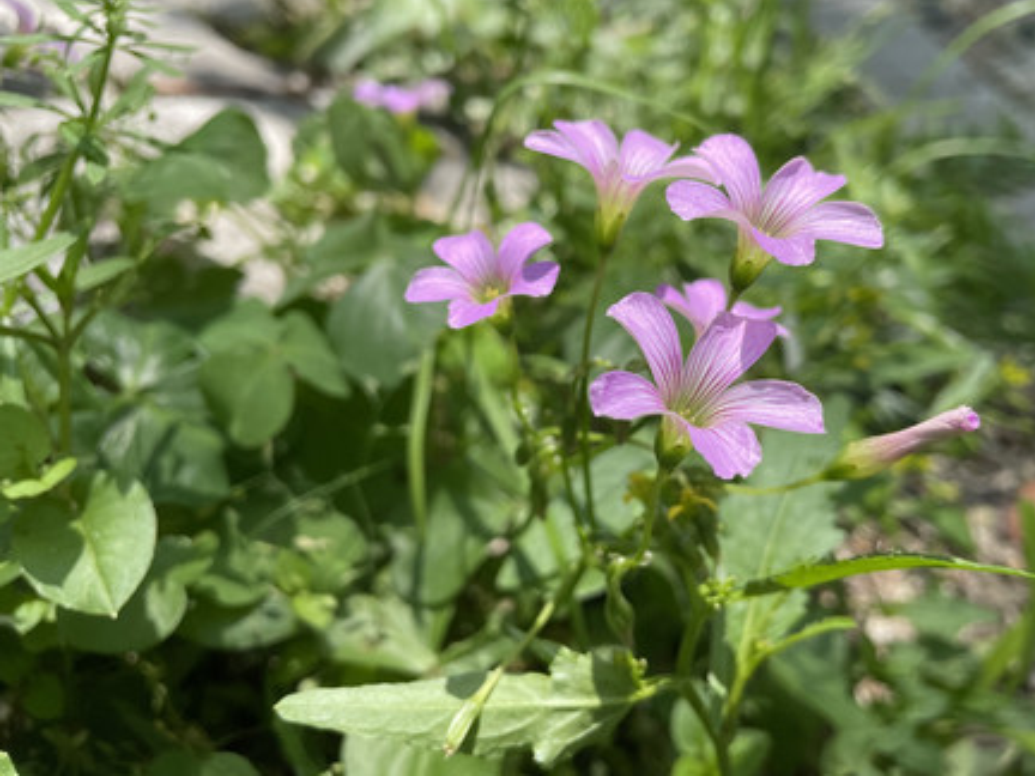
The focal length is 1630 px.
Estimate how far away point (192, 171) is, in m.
0.172
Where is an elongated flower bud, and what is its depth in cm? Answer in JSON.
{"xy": [899, 444], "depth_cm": 13.9}
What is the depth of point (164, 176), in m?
0.170
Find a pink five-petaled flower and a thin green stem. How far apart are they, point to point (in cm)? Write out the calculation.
Pink five-petaled flower: at (703, 386), depth ≈ 13.6 cm
Thin green stem: at (585, 384), depth ≈ 15.1 cm
Offset in the image plane ≈ 1.0 cm
Depth offset = 15.1 - 13.6 = 1.5 cm
Distance = √(offset in the image plane² + depth offset²) = √(1.0² + 1.5²) = 1.8 cm
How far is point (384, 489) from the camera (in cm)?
19.3
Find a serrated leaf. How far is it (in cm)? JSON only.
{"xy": [501, 717], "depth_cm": 14.5}
